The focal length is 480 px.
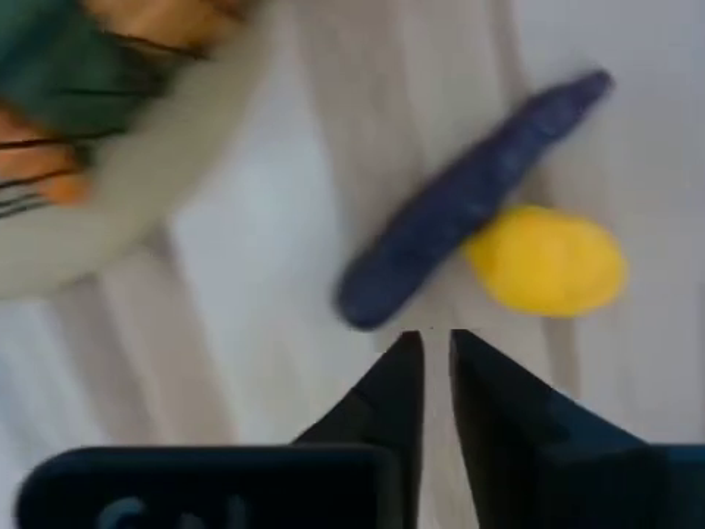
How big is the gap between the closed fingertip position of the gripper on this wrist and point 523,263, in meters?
0.110

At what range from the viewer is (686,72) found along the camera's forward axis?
0.694 feet

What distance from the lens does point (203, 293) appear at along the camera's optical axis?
25.8 centimetres

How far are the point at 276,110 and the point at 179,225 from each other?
3.02 inches

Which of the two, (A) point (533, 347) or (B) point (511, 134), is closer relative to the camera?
(B) point (511, 134)

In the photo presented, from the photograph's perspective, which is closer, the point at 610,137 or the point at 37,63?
the point at 37,63

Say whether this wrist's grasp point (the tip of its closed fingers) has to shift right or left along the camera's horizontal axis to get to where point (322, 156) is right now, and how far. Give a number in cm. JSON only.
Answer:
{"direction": "left", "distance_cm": 3.3}

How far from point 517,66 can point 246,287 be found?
6.84 inches

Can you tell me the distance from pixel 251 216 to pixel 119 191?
68mm

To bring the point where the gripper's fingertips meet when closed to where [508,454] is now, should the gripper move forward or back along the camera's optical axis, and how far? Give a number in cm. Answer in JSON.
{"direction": "back", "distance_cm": 4.4}

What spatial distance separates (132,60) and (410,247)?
0.140m

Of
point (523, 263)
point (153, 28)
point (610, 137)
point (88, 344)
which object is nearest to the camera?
point (153, 28)

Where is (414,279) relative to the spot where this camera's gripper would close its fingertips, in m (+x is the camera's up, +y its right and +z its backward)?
(0.013, 0.010, -0.106)

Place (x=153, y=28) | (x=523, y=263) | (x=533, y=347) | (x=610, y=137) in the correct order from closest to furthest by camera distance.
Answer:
(x=153, y=28) < (x=523, y=263) < (x=610, y=137) < (x=533, y=347)

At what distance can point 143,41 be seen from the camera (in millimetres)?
184

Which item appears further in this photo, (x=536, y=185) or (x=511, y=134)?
(x=536, y=185)

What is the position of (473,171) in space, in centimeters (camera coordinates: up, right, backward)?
(4.1, 5.4, -20.6)

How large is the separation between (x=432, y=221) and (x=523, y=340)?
90 millimetres

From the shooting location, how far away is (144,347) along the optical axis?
26.8 cm

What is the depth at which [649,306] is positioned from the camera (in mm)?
236

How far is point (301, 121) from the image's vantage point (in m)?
0.234

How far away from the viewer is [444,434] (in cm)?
26.2

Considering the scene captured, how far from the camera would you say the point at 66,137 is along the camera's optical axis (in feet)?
0.770

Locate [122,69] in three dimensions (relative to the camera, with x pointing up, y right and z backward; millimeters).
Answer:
(79, -93, -201)

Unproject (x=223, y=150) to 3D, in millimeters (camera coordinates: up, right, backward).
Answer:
(56, -63, -241)

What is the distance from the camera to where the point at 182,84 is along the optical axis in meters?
0.235

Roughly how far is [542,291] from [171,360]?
0.649ft
